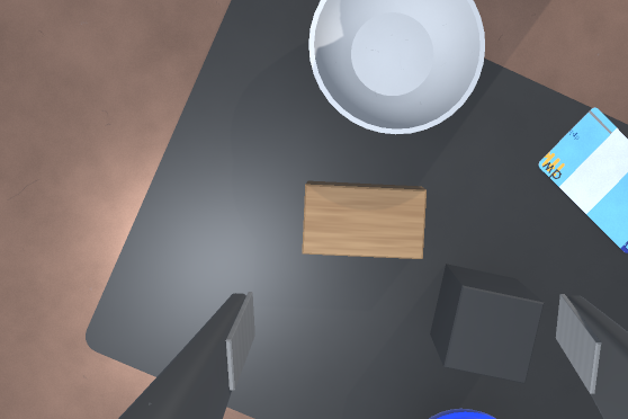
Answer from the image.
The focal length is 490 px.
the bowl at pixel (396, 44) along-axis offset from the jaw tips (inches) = 8.5
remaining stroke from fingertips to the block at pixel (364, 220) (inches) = 6.9
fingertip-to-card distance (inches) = 10.2
